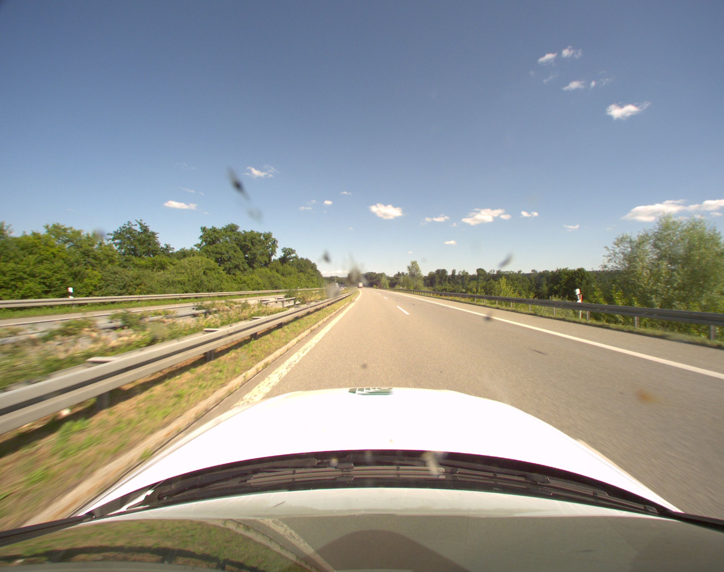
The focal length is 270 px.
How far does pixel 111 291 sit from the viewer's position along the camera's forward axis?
18.8 metres

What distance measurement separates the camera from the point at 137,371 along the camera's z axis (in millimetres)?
3037

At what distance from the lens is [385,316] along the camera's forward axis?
13.5 m

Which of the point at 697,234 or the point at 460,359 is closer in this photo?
the point at 460,359

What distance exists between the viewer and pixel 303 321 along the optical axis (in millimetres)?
10031

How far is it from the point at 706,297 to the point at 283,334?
56.6ft

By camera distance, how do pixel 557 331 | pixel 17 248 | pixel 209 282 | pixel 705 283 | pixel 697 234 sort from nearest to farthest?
pixel 557 331
pixel 705 283
pixel 697 234
pixel 17 248
pixel 209 282

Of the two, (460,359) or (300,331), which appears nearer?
(460,359)

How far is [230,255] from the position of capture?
229ft

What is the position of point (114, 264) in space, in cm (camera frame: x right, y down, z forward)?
(-1904, -151, 2044)

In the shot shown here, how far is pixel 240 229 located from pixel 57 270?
65722mm

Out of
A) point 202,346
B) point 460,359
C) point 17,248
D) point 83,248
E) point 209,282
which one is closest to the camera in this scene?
point 202,346

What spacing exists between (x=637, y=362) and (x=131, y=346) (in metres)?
8.54

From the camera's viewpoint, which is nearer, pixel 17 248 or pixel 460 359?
pixel 460 359

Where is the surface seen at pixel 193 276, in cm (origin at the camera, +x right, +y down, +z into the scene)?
(-1793, -75, 2791)

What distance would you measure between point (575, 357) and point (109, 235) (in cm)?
4900

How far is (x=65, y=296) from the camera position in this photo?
55.4 feet

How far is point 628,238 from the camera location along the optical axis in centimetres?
1464

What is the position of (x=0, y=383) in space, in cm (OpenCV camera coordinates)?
(-313, 84, 231)

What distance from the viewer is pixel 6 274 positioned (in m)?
13.6

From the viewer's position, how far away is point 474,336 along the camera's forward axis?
7.91 metres

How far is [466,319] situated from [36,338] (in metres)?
11.8

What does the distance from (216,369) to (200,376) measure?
0.37 meters
